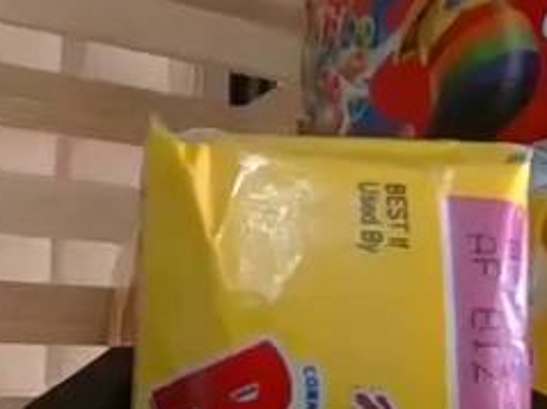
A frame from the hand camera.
**Is the separation between the spot at pixel <21, 227> and the camera under 40 centimetres? Answer yes or no.**
yes

**I'd like the distance from the camera to the spot at pixel <513, 53>. Say it as you would aloud.**
sixteen centimetres

**Estimate the distance that separates the spot at pixel <321, 55> and the spot at pixel <513, 53>. Say it as you would aloud.**
seven centimetres

**Is the spot at pixel <131, 97> in excess of 27 centimetres from the lens? Answer yes or no.**
no

**Any idea how far the spot at pixel <131, 97> is from the spot at pixel <21, 227>? Say it as you would aloud.**
five centimetres

